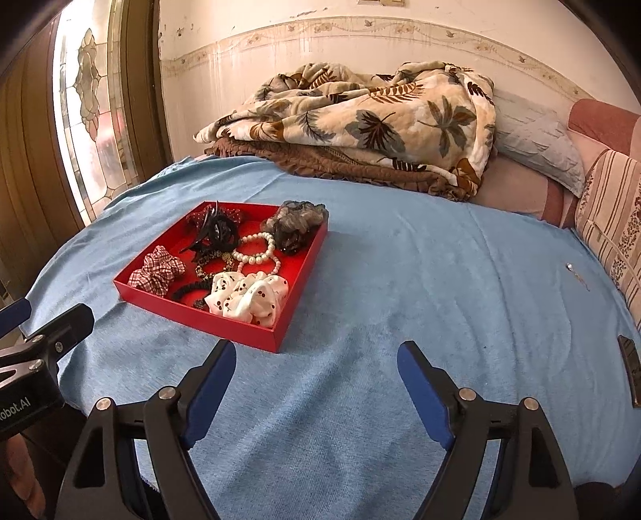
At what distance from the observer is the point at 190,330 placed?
0.766ft

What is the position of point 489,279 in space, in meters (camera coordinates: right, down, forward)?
(0.257, 0.005, 0.300)

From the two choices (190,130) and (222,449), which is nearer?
(222,449)

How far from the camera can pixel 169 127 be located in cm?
91.0

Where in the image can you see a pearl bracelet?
(256, 248)

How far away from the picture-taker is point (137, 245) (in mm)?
359

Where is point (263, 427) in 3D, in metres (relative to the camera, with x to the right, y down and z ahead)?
(-0.041, 0.118, 0.163)

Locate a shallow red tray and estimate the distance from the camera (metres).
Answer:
[208,317], 0.212 metres

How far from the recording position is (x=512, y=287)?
0.287 m

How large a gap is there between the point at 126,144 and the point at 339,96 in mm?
948

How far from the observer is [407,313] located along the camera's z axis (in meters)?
0.259

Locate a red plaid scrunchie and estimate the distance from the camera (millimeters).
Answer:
[158,272], 254 millimeters

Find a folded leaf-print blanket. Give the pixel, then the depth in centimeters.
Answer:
(360, 116), 48.0 centimeters

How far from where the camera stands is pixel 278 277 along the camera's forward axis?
0.257 meters

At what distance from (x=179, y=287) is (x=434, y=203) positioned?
51.9 cm

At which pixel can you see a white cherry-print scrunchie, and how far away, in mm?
[248, 298], 209 mm

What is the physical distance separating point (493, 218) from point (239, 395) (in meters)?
0.602

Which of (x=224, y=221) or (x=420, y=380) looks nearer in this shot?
(x=420, y=380)

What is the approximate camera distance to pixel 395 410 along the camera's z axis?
0.174 meters

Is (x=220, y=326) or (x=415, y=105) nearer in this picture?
(x=220, y=326)

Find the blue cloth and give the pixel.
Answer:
(440, 280)

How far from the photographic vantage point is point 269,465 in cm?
14.0

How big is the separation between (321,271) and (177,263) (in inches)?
7.51
